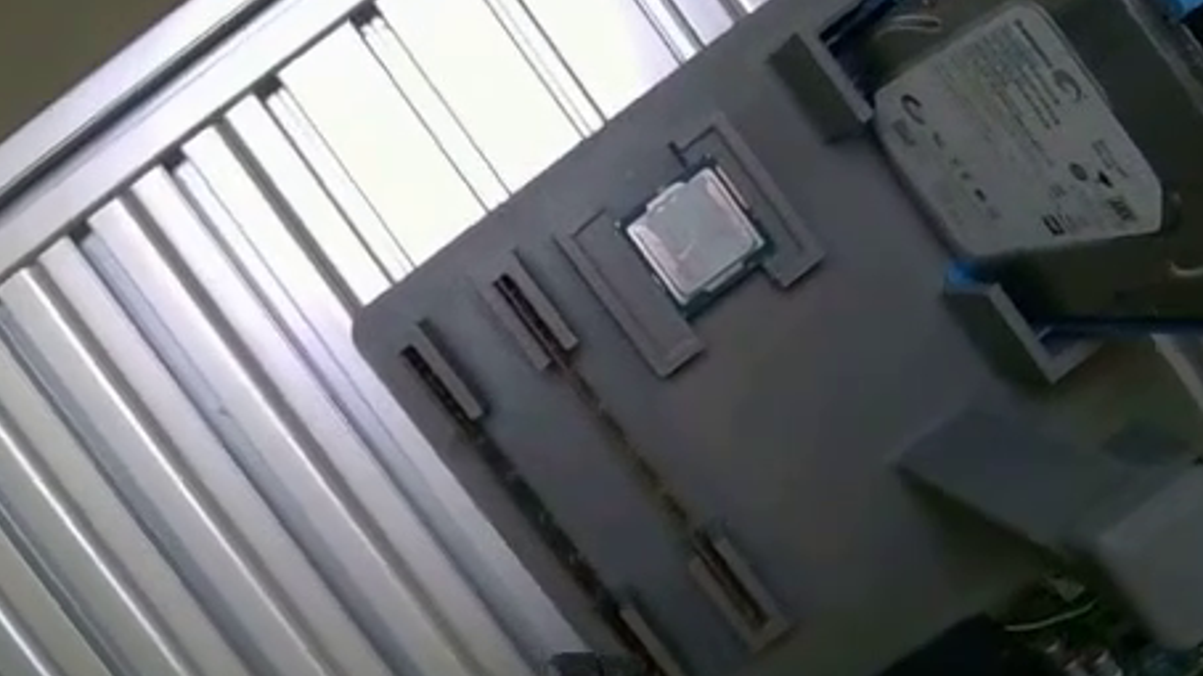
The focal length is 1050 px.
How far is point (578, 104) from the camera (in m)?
0.336
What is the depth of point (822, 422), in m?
0.335
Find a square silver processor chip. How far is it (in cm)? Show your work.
Position in the image: (698, 239)
Edges: (652, 268), (741, 201)
Size in pixels = √((741 - 652)² + (268 - 201)²) = 111 px
Real size ≈ 3.4 cm
Depth = focal length · real size / size in pixels = 1050 · 3.4 / 111 = 32.2 cm
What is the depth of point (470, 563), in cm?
34.9
